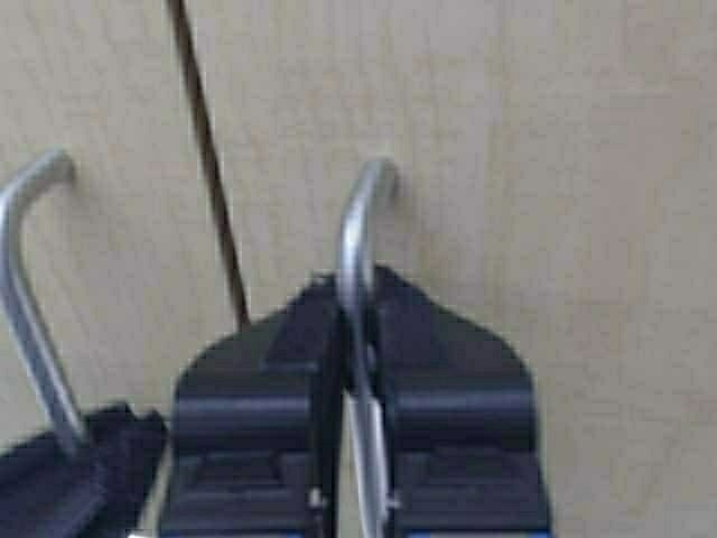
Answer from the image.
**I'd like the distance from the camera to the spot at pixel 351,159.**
Looks like 14.6 cm.

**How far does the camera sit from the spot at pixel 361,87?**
Its depth is about 13.6 cm.

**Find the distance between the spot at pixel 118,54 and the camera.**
That's 13.2 cm.

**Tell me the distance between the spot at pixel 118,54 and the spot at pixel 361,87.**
4.5 cm or so.

